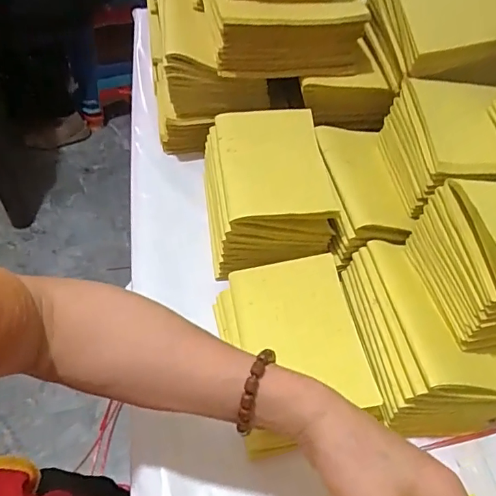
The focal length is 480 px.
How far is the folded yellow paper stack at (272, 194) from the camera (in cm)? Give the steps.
Edges: (271, 110), (271, 263)
Physical span ≈ 17.3 cm
Span in pixels = 263 - 110 = 153 px
Distance from the camera = focal length * physical span / span in pixels = 480 * 17.3 / 153 = 54.3 cm
